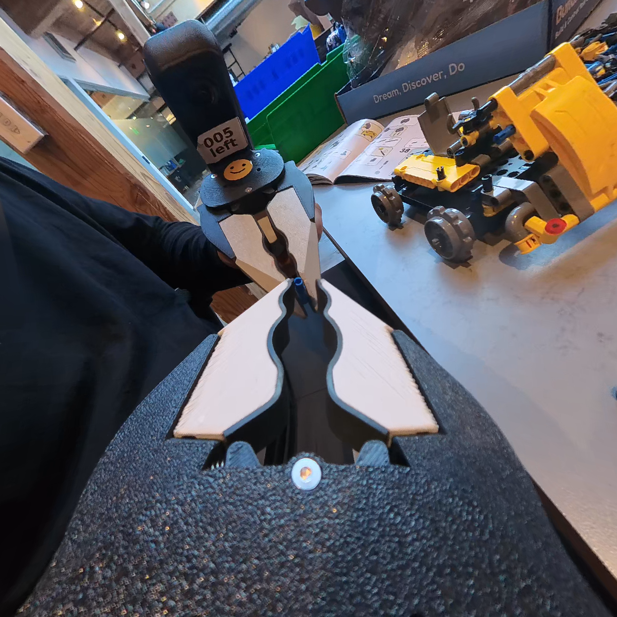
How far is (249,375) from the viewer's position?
0.08 meters

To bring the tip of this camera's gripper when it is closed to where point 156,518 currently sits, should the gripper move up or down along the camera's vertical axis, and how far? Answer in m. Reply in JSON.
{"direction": "down", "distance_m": 0.051}

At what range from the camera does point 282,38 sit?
4.75 m

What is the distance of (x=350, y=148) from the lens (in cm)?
39.7

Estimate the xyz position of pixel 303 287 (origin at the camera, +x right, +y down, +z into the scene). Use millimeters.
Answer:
(-3, -12, 152)

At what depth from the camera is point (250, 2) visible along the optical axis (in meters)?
4.40

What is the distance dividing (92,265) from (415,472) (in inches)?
12.61

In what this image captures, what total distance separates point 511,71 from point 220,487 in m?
0.48

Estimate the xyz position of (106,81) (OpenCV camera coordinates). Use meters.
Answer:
(-3.408, -3.831, 4.361)

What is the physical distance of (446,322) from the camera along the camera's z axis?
15.9 centimetres

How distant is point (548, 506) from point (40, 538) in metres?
0.26

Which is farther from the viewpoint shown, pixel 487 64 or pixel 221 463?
pixel 487 64

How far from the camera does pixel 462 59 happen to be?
12.68 inches

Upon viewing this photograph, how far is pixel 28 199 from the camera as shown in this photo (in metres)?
0.25

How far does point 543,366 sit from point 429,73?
428 millimetres

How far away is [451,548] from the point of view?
1.67 inches

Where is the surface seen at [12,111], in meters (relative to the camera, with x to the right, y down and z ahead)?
(-0.684, -0.454, 0.598)

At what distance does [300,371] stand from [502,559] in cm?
27.6

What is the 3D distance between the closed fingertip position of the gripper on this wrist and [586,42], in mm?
383

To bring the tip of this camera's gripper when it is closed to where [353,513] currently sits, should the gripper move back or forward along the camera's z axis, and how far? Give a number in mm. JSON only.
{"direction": "back", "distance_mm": 107}

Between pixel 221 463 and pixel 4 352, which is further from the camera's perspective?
pixel 4 352

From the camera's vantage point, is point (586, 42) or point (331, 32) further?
point (331, 32)

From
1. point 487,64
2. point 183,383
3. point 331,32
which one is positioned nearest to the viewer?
point 183,383

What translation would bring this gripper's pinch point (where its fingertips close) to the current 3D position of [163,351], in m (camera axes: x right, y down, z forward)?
(-0.138, 0.055, 0.095)

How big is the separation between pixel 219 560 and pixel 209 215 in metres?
0.21

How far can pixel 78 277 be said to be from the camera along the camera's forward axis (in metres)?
0.23

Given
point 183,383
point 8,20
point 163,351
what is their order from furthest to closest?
point 8,20
point 163,351
point 183,383
